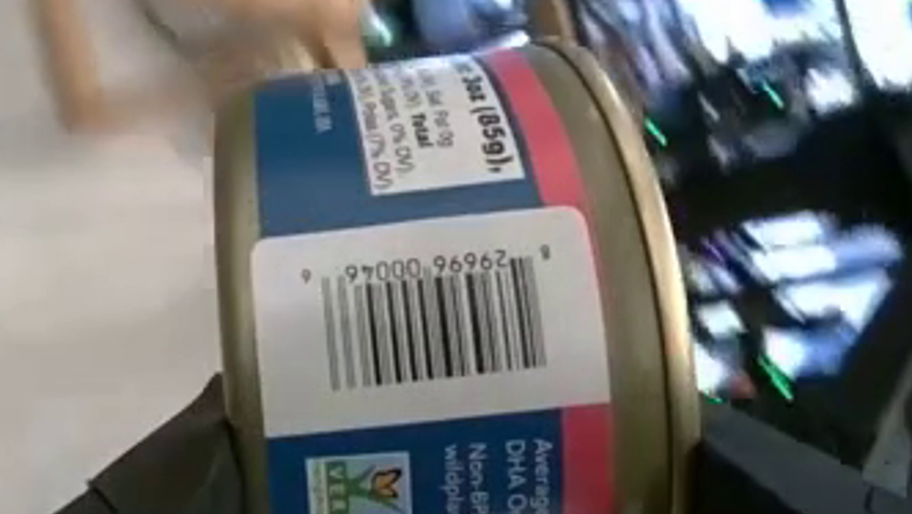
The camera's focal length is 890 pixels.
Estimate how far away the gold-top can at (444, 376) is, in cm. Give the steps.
Physical size ≈ 4.4 cm
Edges: (229, 401), (687, 348)
Size in pixels = √((687 - 229)² + (401 - 348)²) = 461 px
Depth = focal length × physical size / size in pixels = 890 × 4.4 / 461 = 8.5 cm
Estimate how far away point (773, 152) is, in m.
0.55
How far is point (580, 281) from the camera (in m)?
0.08
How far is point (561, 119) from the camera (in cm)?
9.3
